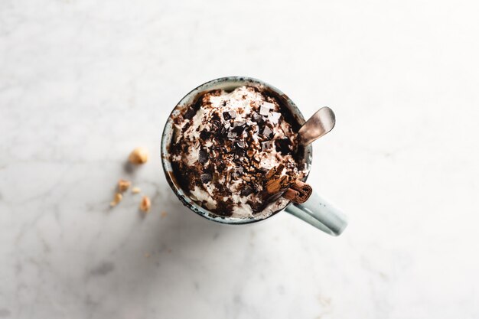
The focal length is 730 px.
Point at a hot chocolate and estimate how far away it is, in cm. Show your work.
Position in the image: (234, 151)
Edges: (197, 203), (272, 96)
Size in the image = sqrt((272 - 197)**2 + (203 - 96)**2) = 131 px
Physical size ~ 7.7 cm
Distance = focal length * physical size / size in the image = 730 * 7.7 / 131 = 42.9 cm
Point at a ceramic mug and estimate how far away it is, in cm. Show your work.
Position in the image: (302, 211)
Edges: (177, 105), (340, 232)
Size in the image = sqrt((340 - 177)**2 + (232 - 105)**2) = 207 px
Physical size ~ 12.7 cm
Distance = focal length * physical size / size in the image = 730 * 12.7 / 207 = 44.8 cm
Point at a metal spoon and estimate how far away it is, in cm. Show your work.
Position in the image: (317, 125)
Edges: (299, 141), (332, 111)
Size in the image = sqrt((332 - 299)**2 + (141 - 111)**2) = 45 px
Physical size ~ 2.7 cm
Distance = focal length * physical size / size in the image = 730 * 2.7 / 45 = 43.8 cm
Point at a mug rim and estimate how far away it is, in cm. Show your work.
Position in the image: (168, 140)
Edges: (190, 209), (252, 79)
Size in the image = sqrt((252 - 190)**2 + (209 - 79)**2) = 144 px
Physical size ~ 8.8 cm
Distance = focal length * physical size / size in the image = 730 * 8.8 / 144 = 44.6 cm
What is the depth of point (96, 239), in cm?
51.2
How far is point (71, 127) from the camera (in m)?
0.52
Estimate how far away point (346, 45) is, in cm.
54.4
